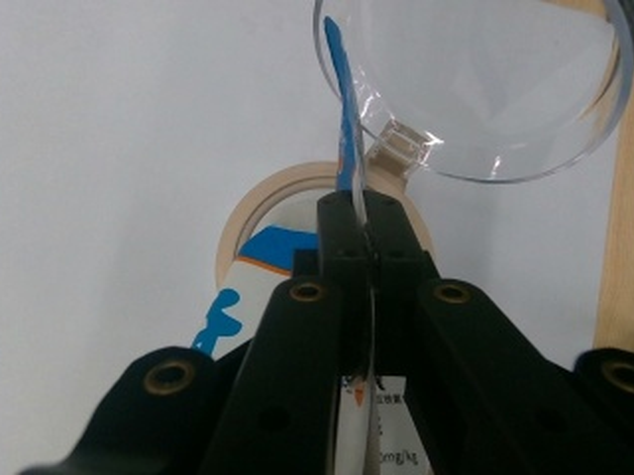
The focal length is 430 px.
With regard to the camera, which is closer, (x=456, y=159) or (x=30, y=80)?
(x=456, y=159)

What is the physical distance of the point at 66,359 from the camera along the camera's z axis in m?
0.233

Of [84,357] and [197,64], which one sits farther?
[197,64]

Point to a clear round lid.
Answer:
(492, 90)

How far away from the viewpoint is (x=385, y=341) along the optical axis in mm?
85

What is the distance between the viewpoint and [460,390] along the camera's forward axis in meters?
0.060

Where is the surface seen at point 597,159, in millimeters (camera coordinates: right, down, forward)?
(180, -50, 270)

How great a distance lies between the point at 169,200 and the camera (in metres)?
0.248

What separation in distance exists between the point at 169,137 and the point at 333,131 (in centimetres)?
9.7

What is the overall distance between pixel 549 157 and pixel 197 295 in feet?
0.619

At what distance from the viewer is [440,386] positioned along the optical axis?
0.069 metres

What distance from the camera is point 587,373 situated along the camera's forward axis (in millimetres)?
60

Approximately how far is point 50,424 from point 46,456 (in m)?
0.016

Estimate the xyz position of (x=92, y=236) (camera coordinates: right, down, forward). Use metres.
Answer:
(-0.126, -0.001, 0.243)

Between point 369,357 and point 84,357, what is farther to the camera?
point 84,357

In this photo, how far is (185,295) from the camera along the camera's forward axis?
24.1 cm

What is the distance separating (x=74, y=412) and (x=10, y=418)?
0.032 meters

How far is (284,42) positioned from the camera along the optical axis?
26.6 cm
